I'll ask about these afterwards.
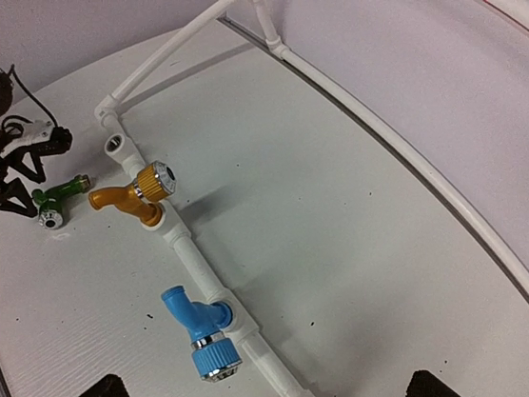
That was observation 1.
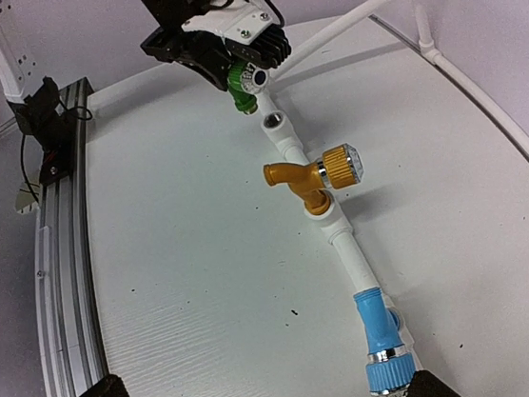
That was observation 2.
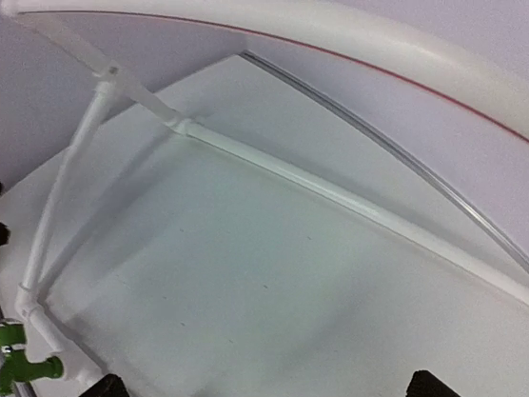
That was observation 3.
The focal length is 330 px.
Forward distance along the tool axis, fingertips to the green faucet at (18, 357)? 0.112 metres.
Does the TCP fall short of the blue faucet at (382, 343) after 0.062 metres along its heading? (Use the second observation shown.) Yes.
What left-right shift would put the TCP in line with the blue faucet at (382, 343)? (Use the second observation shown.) Right 0.081 metres.
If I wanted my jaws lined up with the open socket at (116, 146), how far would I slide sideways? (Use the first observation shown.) Left 0.226 metres.
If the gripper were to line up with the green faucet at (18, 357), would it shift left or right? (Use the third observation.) Left.
